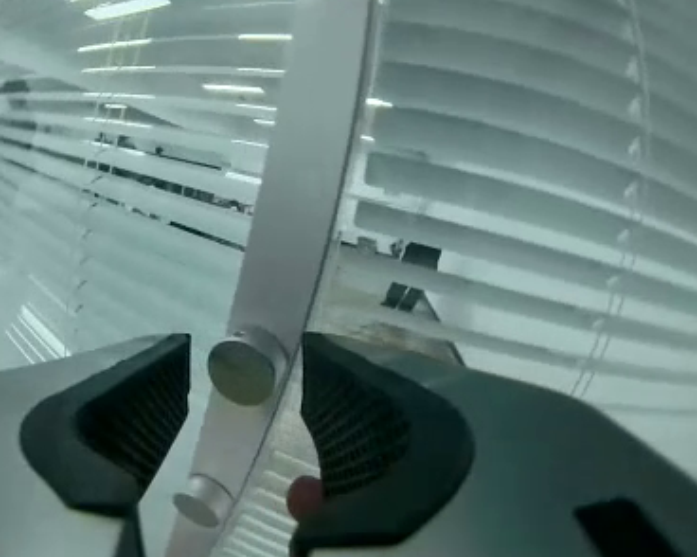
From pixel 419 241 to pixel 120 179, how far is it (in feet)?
0.64

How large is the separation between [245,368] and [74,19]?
0.33 m

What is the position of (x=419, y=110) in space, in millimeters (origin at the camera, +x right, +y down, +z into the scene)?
(36, -71, 118)

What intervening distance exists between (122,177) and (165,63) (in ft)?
0.29

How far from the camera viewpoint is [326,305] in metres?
0.15

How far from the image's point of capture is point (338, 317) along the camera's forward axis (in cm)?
14.9

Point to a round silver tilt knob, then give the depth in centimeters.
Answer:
(241, 368), 10.9 centimeters

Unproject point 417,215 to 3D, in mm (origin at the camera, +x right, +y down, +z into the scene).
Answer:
(32, -28, 134)

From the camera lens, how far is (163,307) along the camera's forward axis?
169 millimetres

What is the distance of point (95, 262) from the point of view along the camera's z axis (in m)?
0.17

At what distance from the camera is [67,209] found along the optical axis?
157 millimetres

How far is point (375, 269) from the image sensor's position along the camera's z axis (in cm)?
14.3

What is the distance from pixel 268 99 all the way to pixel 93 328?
23.1 centimetres

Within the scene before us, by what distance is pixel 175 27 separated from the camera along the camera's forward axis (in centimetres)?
11.5

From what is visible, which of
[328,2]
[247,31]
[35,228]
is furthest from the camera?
[35,228]

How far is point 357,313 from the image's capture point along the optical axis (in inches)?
5.86

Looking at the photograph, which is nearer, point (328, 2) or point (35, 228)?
point (328, 2)

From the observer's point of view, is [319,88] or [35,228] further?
[35,228]
